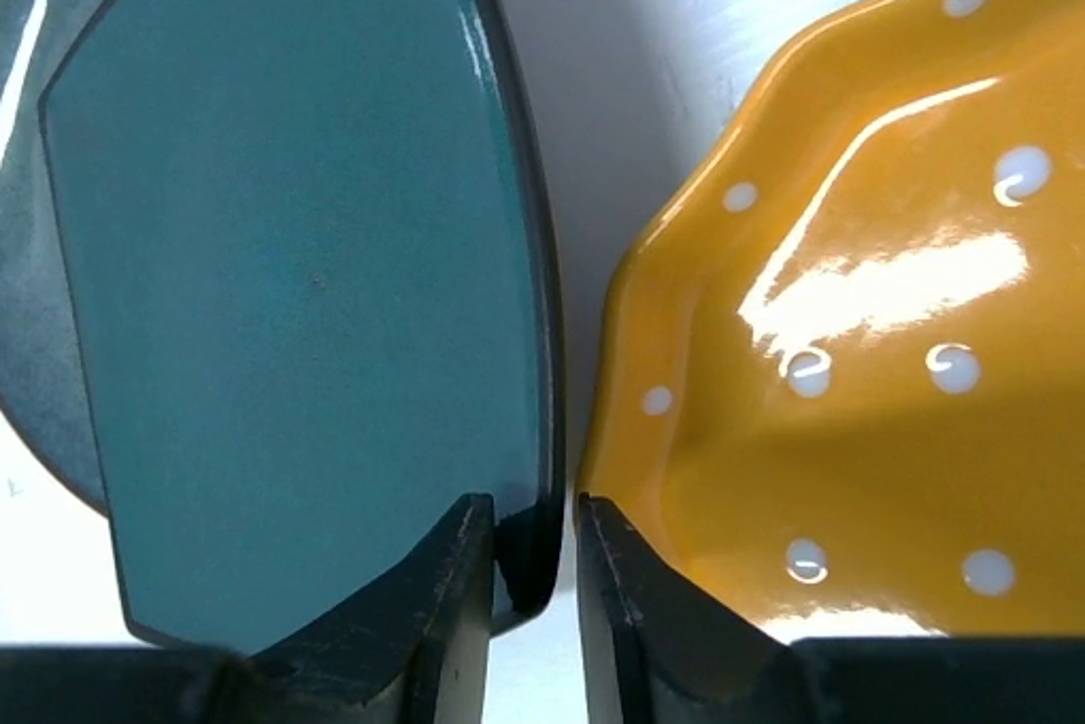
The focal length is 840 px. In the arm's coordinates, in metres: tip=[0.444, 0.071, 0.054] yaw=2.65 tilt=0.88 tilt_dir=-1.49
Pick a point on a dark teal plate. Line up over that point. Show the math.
Dark teal plate: at (226, 154)
Where the gripper would land: (533, 512)
Error right in the image: about -0.102 m
Error up in the image: about 0.072 m
Image right, in the arm's axes = (cos(yaw), sin(yaw)) = (cos(2.65), sin(2.65)) = (-0.882, 0.472)
Image up, in the arm's axes = (-sin(yaw), cos(yaw)) = (-0.472, -0.882)
Move = error right * image right + error up * image up = -0.102 * (-0.882, 0.472) + 0.072 * (-0.472, -0.882) = (0.056, -0.112) m
New position = tip + move = (0.444, 0.071) + (0.056, -0.112) = (0.500, -0.041) m
Distance to move = sqrt(0.056^2 + (-0.112)^2) = 0.125 m
Lined up to begin with (within 0.02 m)? 0.125 >= 0.02, so no
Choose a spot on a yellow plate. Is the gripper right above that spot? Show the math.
Yellow plate: at (911, 388)
Where the gripper would land: (533, 512)
Error right in the image: about 0.054 m
Error up in the image: about 0.021 m
Image right, in the arm's axes = (cos(yaw), sin(yaw)) = (cos(2.65), sin(2.65)) = (-0.882, 0.472)
Image up, in the arm's axes = (-sin(yaw), cos(yaw)) = (-0.472, -0.882)
Move = error right * image right + error up * image up = 0.054 * (-0.882, 0.472) + 0.021 * (-0.472, -0.882) = (-0.058, 0.007) m
New position = tip + move = (0.444, 0.071) + (-0.058, 0.007) = (0.386, 0.078) m
Distance to move = sqrt((-0.058)^2 + 0.007^2) = 0.058 m
Lined up (within 0.02 m)? 0.058 >= 0.02, so no
